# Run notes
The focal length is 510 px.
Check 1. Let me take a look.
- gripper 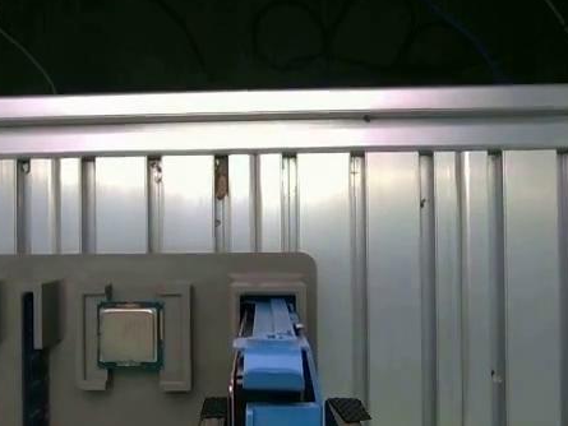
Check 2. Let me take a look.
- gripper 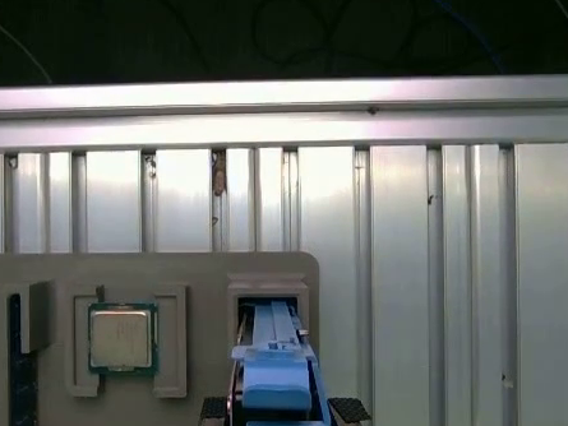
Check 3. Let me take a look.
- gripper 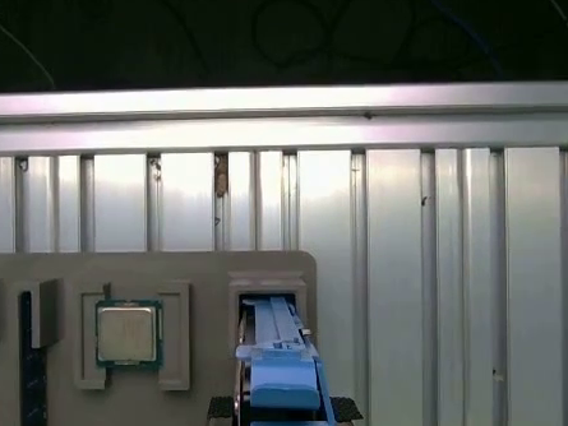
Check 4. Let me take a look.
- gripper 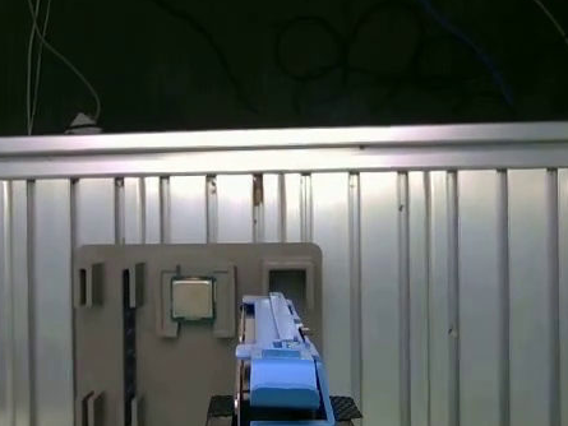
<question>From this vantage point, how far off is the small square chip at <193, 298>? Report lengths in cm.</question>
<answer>40.2 cm</answer>
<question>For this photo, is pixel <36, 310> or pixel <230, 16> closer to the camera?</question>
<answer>pixel <36, 310></answer>
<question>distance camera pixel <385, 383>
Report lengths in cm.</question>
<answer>42.2 cm</answer>
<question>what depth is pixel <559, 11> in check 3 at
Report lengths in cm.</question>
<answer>116.2 cm</answer>
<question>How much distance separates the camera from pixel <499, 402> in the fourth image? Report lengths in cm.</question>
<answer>42.1 cm</answer>
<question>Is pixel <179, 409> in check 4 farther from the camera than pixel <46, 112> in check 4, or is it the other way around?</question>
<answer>pixel <46, 112> in check 4</answer>
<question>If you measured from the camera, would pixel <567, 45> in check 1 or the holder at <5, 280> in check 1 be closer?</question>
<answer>the holder at <5, 280> in check 1</answer>
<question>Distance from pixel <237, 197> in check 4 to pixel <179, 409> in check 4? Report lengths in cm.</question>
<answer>18.5 cm</answer>
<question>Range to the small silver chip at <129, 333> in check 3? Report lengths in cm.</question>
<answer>26.9 cm</answer>
